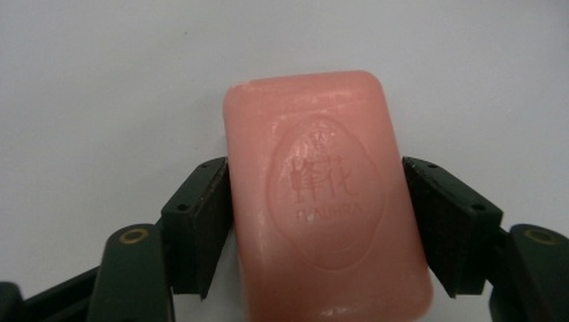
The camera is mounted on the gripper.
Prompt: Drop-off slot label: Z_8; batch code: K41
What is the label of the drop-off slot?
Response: The drop-off slot label is Z_8.

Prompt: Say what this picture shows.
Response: A pink bar of soap with an embossed oval design is between black gripper jaws, against a pale, plain background.

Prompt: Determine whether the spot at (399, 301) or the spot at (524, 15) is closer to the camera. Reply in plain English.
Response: The closer one is the spot at (399, 301).

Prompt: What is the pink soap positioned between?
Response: The pink soap is between the two black jaws of the gripper.

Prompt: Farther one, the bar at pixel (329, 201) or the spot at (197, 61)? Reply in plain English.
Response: It's the spot at (197, 61).

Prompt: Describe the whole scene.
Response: A pink, round-cornered bar of soap sits in the middle of the view, with an oval emblem pressed into its face. Black gripper jaws flank it on the left and right. The background is a plain, pale grey-white surface.

